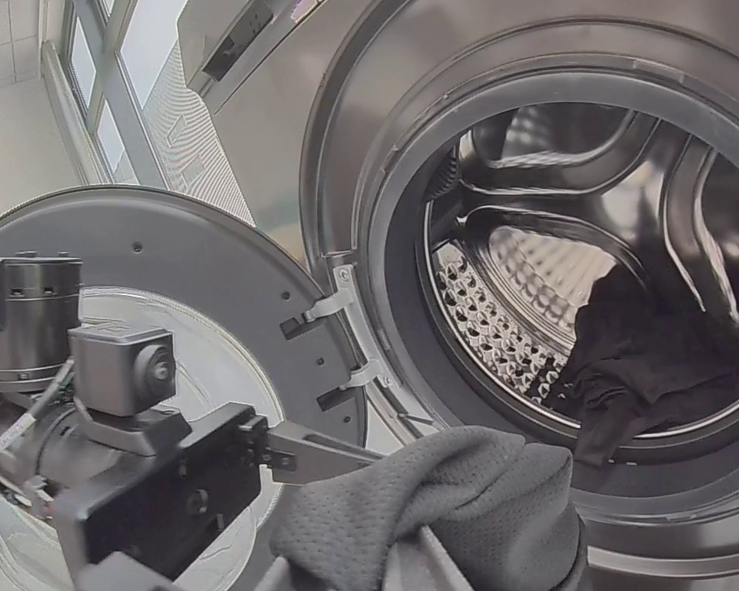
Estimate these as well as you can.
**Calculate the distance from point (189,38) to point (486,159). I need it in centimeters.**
Estimated: 40.0 cm.

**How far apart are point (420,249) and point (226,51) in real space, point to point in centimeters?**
Roughly 24.6 cm.

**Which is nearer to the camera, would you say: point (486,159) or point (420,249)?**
Closer: point (420,249)

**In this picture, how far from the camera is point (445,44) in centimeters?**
I'd estimate 19.7 cm.

